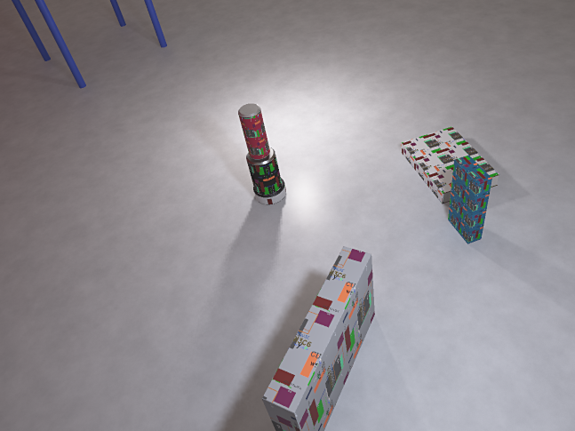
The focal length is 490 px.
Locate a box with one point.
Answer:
(468, 198)

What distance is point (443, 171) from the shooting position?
123.2cm

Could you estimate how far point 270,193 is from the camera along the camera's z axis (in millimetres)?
1263

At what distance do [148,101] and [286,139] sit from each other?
600mm

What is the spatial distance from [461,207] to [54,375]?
3.074ft

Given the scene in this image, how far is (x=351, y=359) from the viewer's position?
3.059 ft

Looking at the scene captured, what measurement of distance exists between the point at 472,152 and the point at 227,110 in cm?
80.2

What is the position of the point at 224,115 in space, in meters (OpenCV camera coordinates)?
(-0.210, -0.336, 1.626)

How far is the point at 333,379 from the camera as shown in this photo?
0.852m

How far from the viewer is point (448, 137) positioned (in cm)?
131.9

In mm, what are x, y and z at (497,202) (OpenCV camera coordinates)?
(508, -33, 1181)

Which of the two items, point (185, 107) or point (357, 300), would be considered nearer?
point (357, 300)

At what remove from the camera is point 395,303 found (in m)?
1.032

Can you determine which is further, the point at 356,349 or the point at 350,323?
the point at 356,349

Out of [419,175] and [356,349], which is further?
[419,175]

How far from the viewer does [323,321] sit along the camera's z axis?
0.801 m

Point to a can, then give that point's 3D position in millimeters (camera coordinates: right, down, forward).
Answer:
(254, 131), at (-76, -197, 1135)

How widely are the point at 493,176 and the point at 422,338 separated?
1.539 ft

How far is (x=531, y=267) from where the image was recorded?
1041mm
